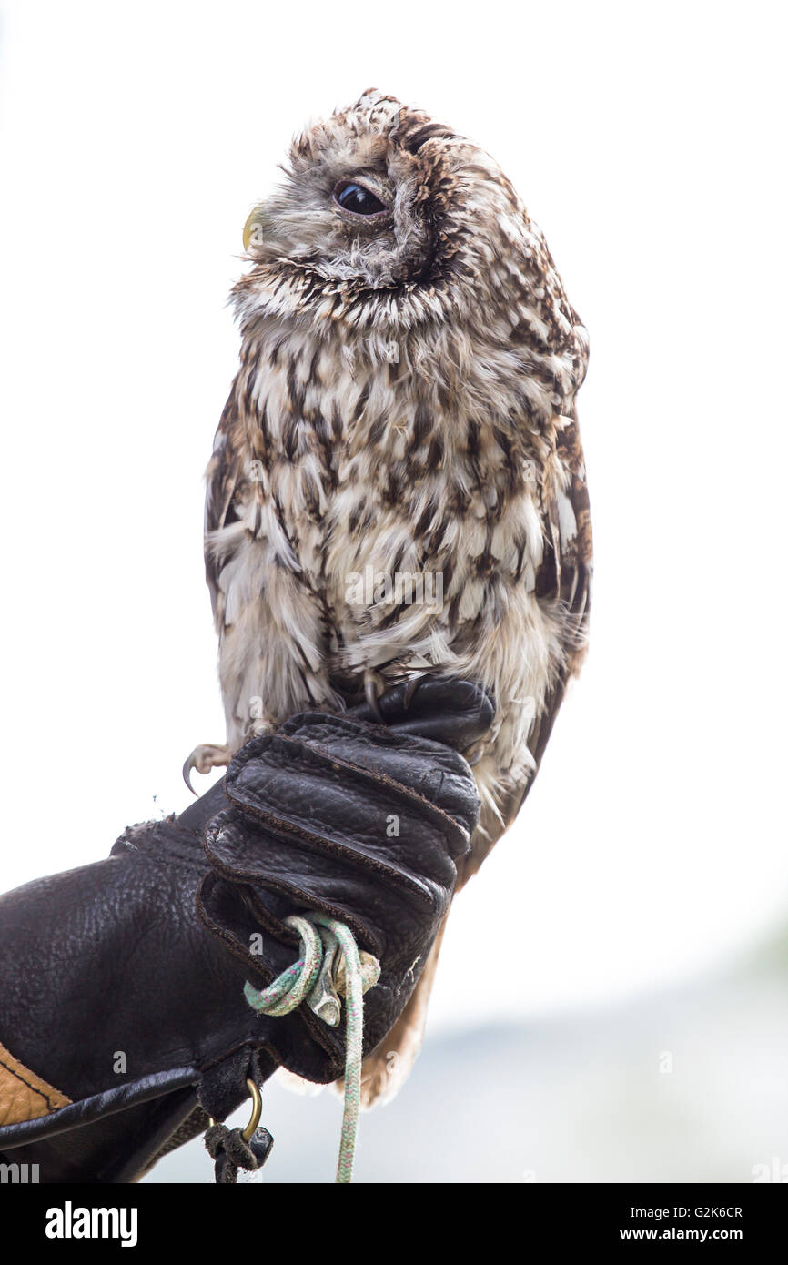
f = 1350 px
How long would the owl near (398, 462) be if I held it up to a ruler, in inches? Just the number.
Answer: 14.2
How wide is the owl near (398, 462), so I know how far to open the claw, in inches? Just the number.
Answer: 5.3
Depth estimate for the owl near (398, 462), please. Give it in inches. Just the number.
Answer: 18.9
